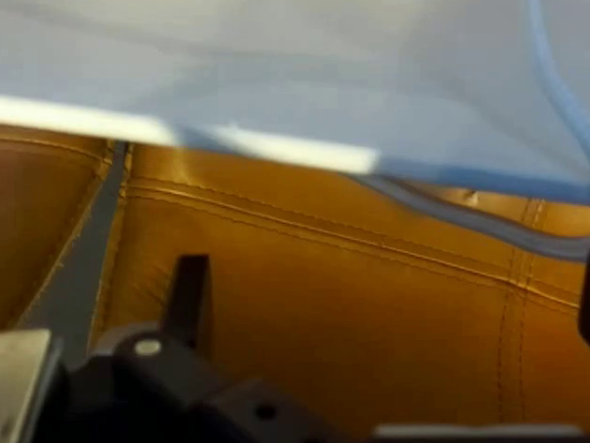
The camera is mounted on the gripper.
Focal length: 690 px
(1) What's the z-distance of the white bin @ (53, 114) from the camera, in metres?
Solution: 0.143 metres
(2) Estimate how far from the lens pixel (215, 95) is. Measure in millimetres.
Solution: 159 millimetres
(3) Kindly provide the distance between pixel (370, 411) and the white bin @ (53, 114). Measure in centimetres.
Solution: 19.8 centimetres
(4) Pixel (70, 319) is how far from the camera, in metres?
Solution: 0.284 metres
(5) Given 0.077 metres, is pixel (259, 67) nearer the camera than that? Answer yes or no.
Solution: No
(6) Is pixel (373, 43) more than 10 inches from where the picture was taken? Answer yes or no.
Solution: No
